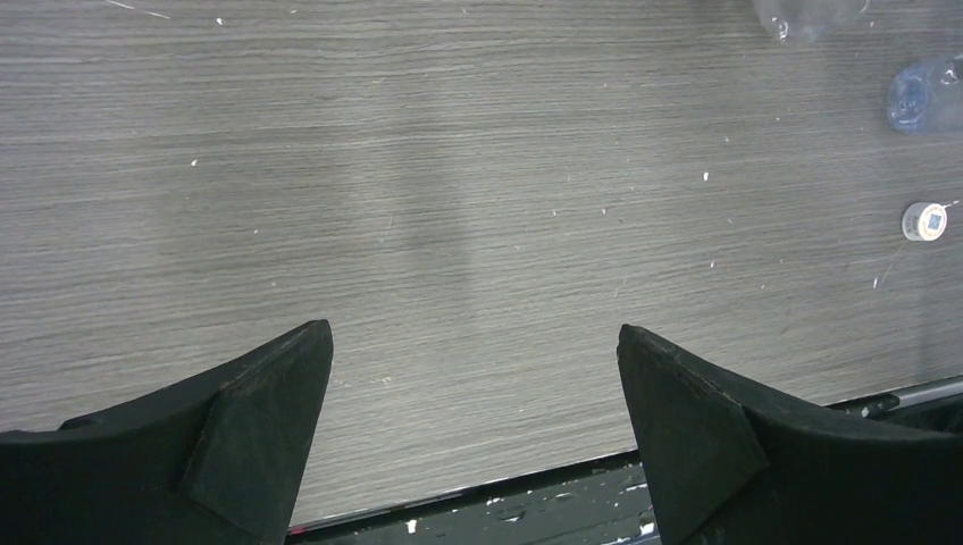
**Question:** How far are the tips of the gripper jaws from the white cap?
**Answer:** 42.1cm

**Question:** Please report the left/right offset of the bottle seen at [924, 101] from the gripper.
**Answer:** 33.8cm to the right

**Question:** Would the bottle seen at [924, 101] remain out ahead of the end effector after it moves 40cm forward? Write 1 for yes and 0 for no.
**Answer:** 0

